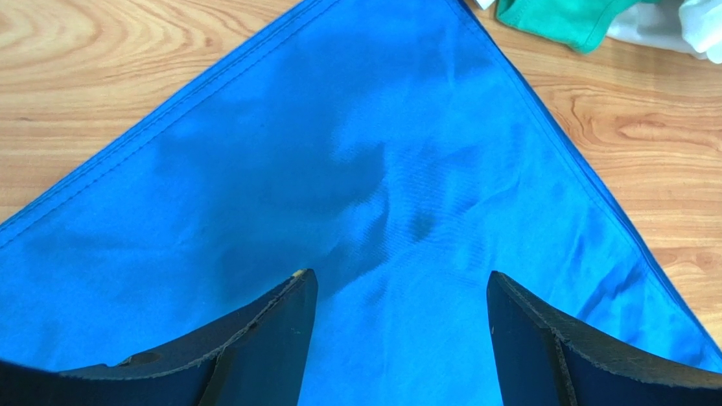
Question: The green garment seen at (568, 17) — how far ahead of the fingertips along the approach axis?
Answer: 0.190 metres forward.

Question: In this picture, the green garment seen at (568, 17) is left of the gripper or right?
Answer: Going by the photo, right.

